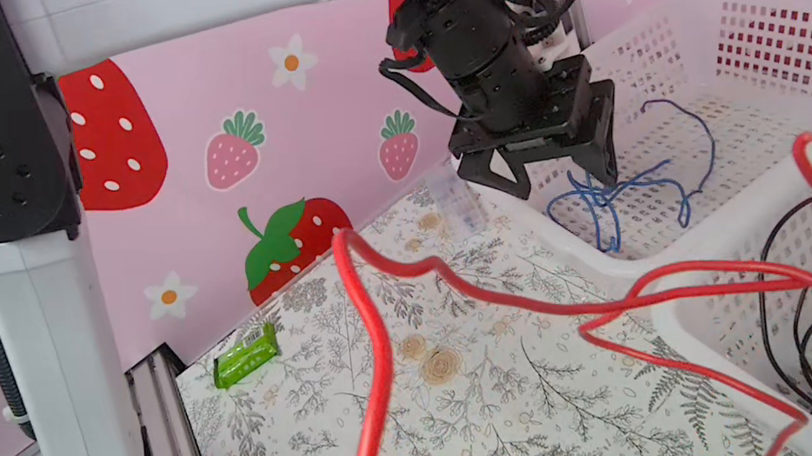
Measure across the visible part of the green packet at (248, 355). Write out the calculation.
Real size ≈ 8.1 cm
Opposite edges: (214, 380), (276, 336)
Apparent size = √((276 − 214)² + (380 − 336)²) = 76 px
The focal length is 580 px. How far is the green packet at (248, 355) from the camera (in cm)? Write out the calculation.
Depth = focal length × real size ÷ apparent size = 580 × 8.1 ÷ 76 = 61.8 cm
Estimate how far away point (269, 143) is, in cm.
73.0
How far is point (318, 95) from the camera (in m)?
0.742
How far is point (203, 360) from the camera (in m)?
0.698
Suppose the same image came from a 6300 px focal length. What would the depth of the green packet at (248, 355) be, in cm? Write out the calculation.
Depth = focal length × real size ÷ apparent size = 6300 × 8.1 ÷ 76 = 671.4 cm
